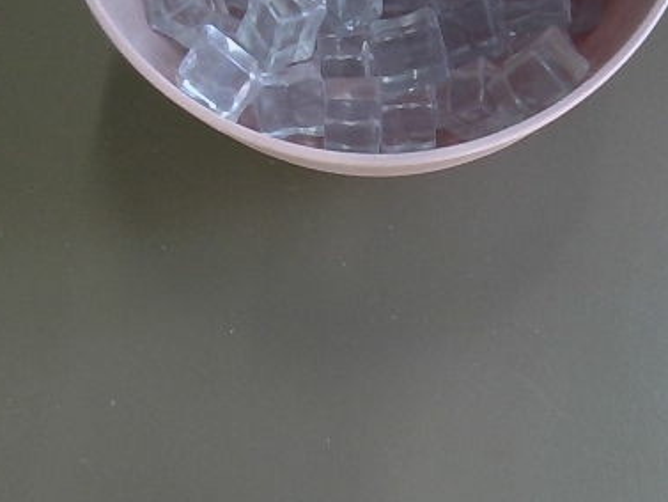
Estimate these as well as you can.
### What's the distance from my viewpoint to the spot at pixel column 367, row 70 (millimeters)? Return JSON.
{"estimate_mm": 288}

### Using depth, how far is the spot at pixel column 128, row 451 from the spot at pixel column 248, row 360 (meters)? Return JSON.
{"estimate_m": 0.059}

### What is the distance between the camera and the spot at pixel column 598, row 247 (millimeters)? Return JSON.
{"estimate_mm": 327}

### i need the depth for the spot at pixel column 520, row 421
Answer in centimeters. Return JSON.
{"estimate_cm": 31.6}

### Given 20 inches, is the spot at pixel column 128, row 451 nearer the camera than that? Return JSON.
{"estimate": true}

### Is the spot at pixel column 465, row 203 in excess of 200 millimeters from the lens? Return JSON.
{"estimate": true}

